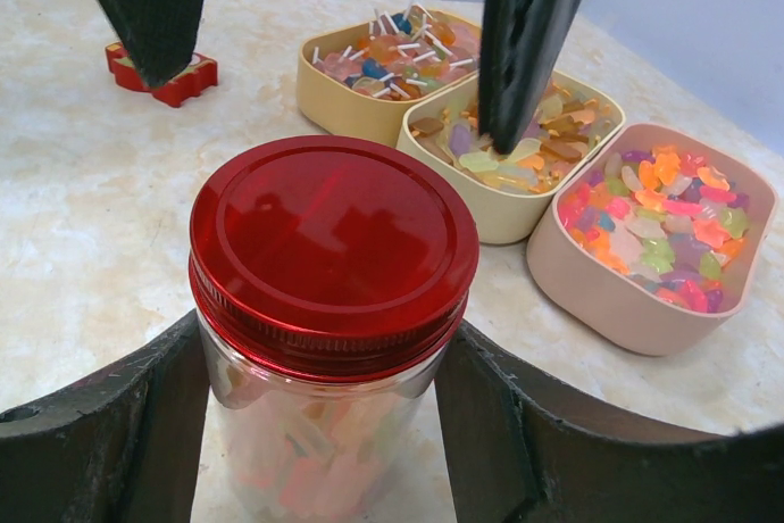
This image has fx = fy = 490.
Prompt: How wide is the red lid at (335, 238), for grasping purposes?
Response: about 2.2 inches

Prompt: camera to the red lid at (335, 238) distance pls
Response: about 4.0 inches

